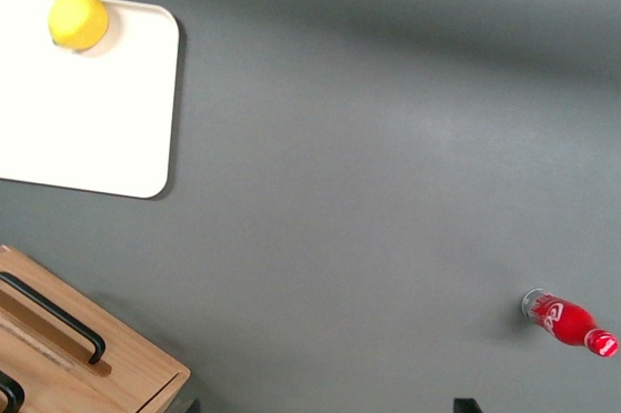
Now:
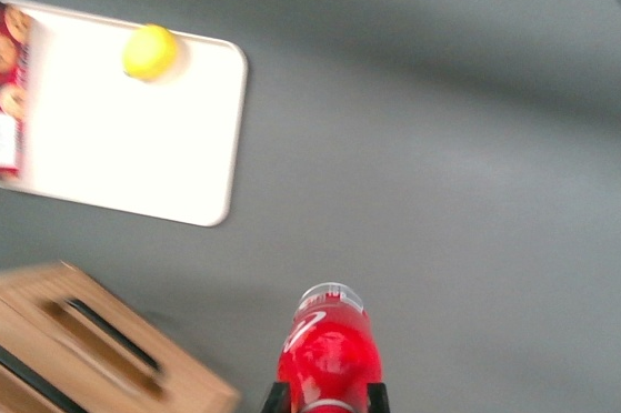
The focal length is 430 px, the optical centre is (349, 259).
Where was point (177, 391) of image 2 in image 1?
[121, 366]
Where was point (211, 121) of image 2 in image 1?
[148, 91]
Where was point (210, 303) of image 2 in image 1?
[159, 279]
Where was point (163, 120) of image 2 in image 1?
[98, 92]
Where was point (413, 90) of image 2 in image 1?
[352, 50]
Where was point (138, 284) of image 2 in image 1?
[82, 264]
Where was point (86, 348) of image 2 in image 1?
[17, 322]
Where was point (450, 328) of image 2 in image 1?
[405, 290]
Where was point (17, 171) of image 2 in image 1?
out of view
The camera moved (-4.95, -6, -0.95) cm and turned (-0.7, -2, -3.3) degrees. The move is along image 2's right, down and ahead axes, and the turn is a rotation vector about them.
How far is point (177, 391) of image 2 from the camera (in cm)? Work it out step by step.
Same point in image 1: (121, 366)
Lens distortion: small
Without the rotation = (121, 366) rotated by (0.7, 2, 3.3) degrees = (135, 346)
Parallax in y = 346 - 391 = -45 px
Pixels from centre = 346 - 259 = 87 px
Depth = (focal length * move down - pixels from centre * move ahead) / parallax = (430 * (-6) - 87 * (-0.95)) / (-45) = (-2580 - (-82.65)) / (-45) = -2497.35 / (-45) = 55.5 cm
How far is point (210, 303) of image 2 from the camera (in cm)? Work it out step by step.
Same point in image 1: (159, 279)
Lens distortion: small
Without the rotation = (159, 279) rotated by (0.7, 2, 3.3) degrees = (176, 263)
Parallax in y = 263 - 303 = -40 px
Pixels from centre = 263 - 259 = 4 px
Depth = (focal length * move down - pixels from centre * move ahead) / parallax = (430 * (-6) - 4 * (-0.95)) / (-40) = (-2580 - (-3.8)) / (-40) = -2576.2 / (-40) = 64.4 cm
